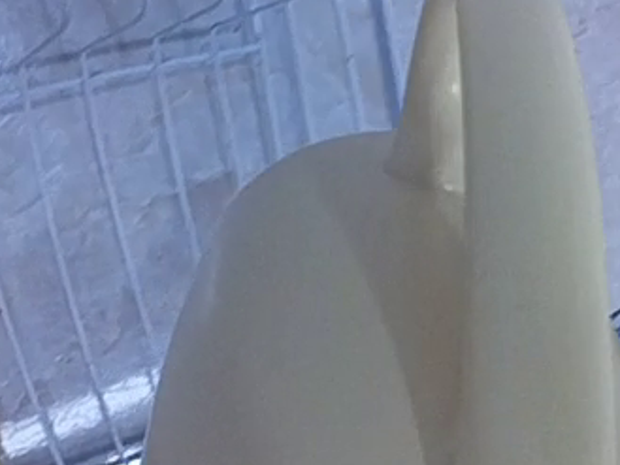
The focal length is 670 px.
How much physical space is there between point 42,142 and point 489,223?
0.26 m

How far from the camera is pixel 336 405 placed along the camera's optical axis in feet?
0.24

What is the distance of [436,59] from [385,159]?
0.02m

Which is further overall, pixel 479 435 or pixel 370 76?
pixel 370 76

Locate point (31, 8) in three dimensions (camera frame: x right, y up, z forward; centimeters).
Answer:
(-13.0, 9.9, 27.6)

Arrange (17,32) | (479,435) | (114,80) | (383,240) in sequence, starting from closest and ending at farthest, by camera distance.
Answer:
(479,435)
(383,240)
(17,32)
(114,80)

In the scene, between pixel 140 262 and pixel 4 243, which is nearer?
pixel 4 243

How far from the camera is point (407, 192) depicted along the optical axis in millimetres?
99

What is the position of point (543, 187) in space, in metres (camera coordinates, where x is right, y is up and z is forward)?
(0.024, 0.005, 0.066)

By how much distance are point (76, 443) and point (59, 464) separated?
0.01 m

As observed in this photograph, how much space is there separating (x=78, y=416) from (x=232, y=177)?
0.14m

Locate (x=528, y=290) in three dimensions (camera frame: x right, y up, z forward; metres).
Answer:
(0.021, -0.006, 0.063)

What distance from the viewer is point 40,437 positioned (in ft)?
0.97

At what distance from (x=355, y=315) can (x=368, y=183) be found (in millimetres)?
29

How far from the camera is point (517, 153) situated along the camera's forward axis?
6.8cm

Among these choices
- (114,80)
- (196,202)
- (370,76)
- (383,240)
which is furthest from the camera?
(370,76)

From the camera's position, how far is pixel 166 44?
1.006 feet

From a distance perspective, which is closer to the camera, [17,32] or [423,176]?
[423,176]

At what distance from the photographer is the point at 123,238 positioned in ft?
0.99

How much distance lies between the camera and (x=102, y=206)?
302mm

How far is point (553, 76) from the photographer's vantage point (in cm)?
7.3

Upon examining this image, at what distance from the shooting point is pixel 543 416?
0.193ft

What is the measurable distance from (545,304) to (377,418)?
0.02 m
